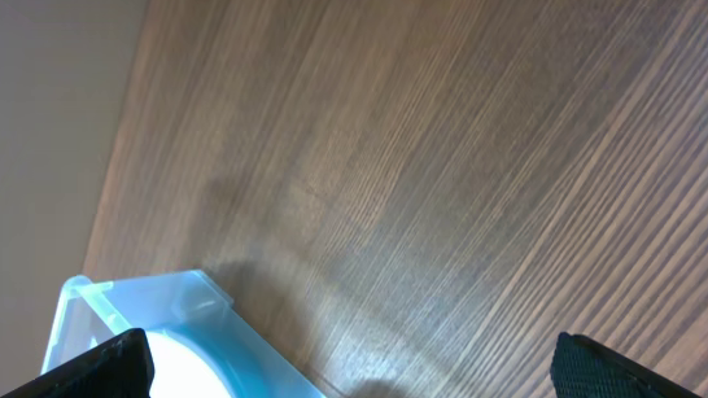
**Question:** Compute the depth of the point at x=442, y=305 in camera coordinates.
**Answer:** The point at x=442, y=305 lies at roughly 0.350 meters from the camera.

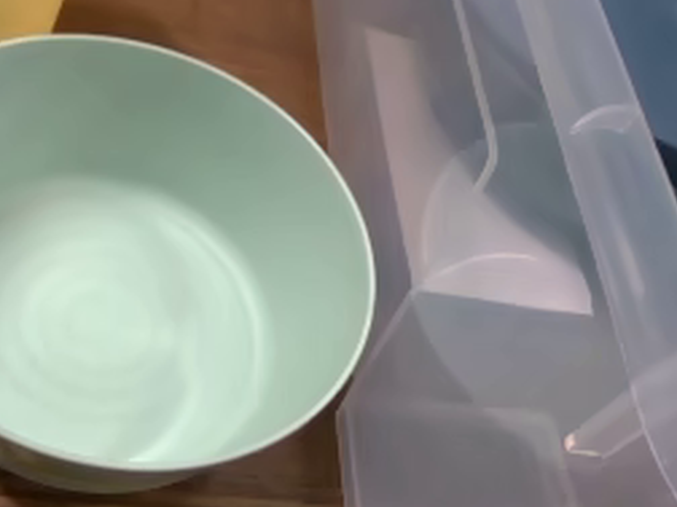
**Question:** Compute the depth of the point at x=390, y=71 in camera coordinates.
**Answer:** The point at x=390, y=71 lies at roughly 0.257 meters from the camera.

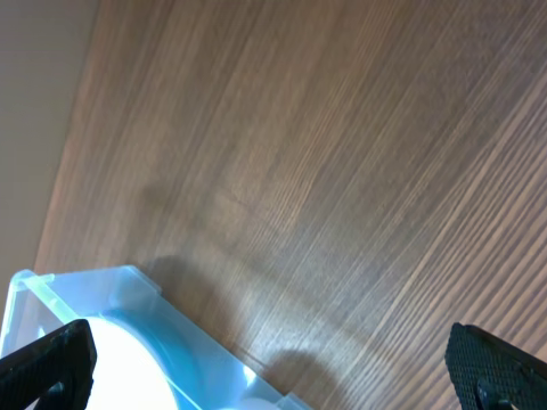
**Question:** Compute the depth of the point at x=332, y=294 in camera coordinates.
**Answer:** The point at x=332, y=294 lies at roughly 0.358 meters from the camera.

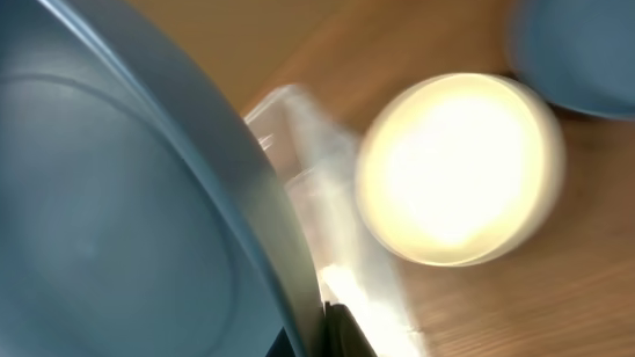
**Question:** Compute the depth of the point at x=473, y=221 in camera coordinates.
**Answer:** The point at x=473, y=221 lies at roughly 0.390 meters from the camera.

